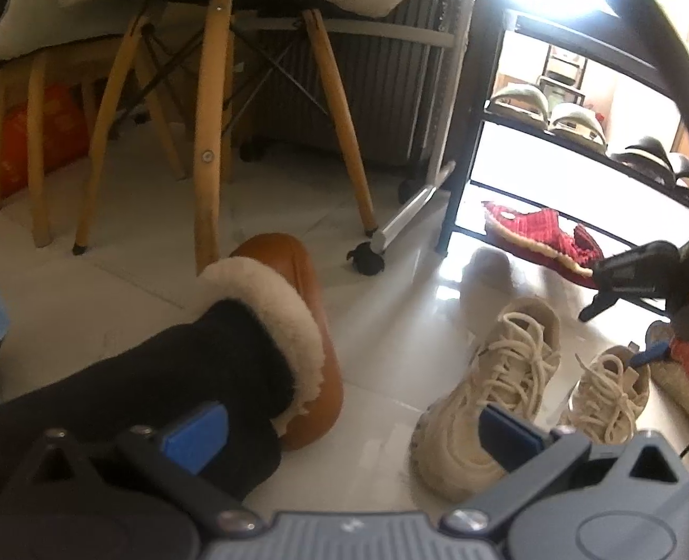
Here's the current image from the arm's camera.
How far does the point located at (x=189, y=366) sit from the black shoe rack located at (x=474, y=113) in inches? The distance separating the black shoe rack located at (x=474, y=113) and the point located at (x=189, y=366) is roughly 20.1 inches.
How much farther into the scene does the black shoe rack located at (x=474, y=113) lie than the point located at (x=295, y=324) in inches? The depth gap between the point located at (x=295, y=324) and the farther black shoe rack located at (x=474, y=113) is 7.5 inches.
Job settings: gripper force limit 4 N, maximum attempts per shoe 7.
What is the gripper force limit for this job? 4 N
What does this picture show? A gripper's view of a tiled floor with a pair of beige lace-up sneakers beside a black shoe rack, a person's foot in a brown fleece-lined slipper, and wooden chair legs.
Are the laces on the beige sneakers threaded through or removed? Threaded through
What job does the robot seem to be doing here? Tidying up shoes
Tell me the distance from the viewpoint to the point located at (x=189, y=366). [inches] Looking through the camera, the point located at (x=189, y=366) is about 9.8 inches away.
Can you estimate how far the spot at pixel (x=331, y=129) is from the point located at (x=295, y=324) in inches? Going straight from the point located at (x=295, y=324) to the spot at pixel (x=331, y=129) covers 23.5 inches.
